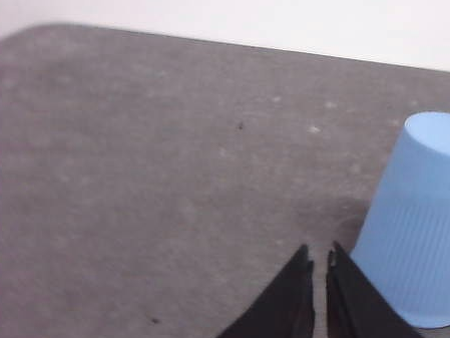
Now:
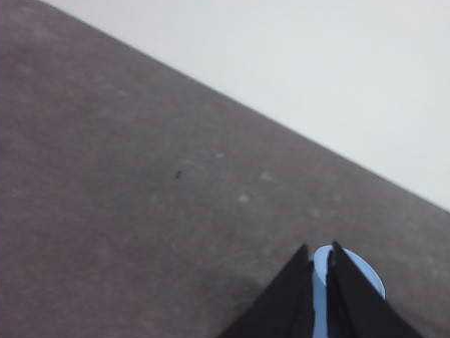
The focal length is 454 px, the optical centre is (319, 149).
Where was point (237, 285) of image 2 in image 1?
[334, 206]
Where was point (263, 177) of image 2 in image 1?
[327, 106]
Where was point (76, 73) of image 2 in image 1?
[114, 69]
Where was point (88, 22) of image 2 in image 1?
[112, 25]
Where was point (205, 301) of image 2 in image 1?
[307, 227]
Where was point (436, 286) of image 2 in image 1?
out of view
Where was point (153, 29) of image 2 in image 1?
[172, 7]
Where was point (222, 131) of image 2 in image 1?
[273, 78]
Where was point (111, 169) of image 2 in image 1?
[172, 137]
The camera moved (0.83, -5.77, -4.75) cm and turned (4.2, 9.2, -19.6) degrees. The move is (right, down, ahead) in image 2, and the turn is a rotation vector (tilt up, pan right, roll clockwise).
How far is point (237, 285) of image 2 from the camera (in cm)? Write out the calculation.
Match in image 1: (334, 206)
Lens distortion: small
Corrected for the turn = (334, 206) rotated by (-4.2, -9.2, 19.6) degrees = (236, 230)
Shift in y = 230 - 285 = -55 px
Pixels from centre = 230 - 149 = 81 px
Depth = (focal length * move down - pixels from centre * move ahead) / shift = (454 * (-5.77) - 81 * (-4.75)) / (-55) = (-2619.58 - (-384.75)) / (-55) = -2234.83 / (-55) = 40.6 cm
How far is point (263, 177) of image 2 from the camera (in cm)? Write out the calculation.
Match in image 1: (327, 106)
Lens distortion: small
Corrected for the turn = (327, 106) rotated by (-4.2, -9.2, 19.6) degrees = (264, 131)
Shift in y = 131 - 177 = -46 px
Pixels from centre = 131 - 149 = -18 px
Depth = (focal length * move down - pixels from centre * move ahead) / shift = (454 * (-5.77) - (-18) * (-4.75)) / (-46) = (-2619.58 - 85.5) / (-46) = -2705.08 / (-46) = 58.8 cm
